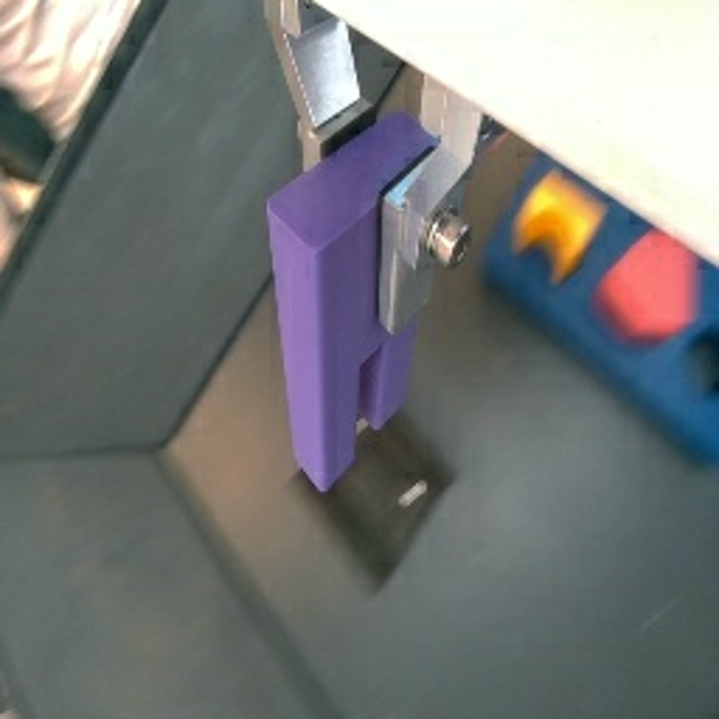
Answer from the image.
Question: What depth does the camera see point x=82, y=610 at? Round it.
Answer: About 44 centimetres.

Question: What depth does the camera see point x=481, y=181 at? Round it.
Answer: About 45 centimetres.

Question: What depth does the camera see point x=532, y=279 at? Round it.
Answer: About 38 centimetres.

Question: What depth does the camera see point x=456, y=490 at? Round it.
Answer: About 44 centimetres.

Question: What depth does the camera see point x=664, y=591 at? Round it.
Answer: About 37 centimetres.

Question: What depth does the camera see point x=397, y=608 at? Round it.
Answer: About 44 centimetres.

